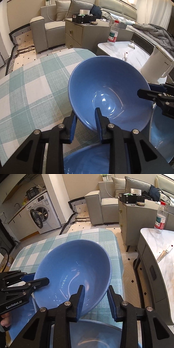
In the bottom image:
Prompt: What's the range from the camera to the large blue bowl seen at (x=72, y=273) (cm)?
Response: 21.7 centimetres or so.

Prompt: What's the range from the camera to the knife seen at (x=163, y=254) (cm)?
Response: 28.3 centimetres or so.

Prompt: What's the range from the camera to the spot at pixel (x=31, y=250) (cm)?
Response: 43.5 centimetres or so.

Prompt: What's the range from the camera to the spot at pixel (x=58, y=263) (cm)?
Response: 20.9 centimetres or so.

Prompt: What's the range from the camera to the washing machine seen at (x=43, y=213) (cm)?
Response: 127.6 centimetres or so.

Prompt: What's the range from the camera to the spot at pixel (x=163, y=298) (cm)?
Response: 20.1 centimetres or so.

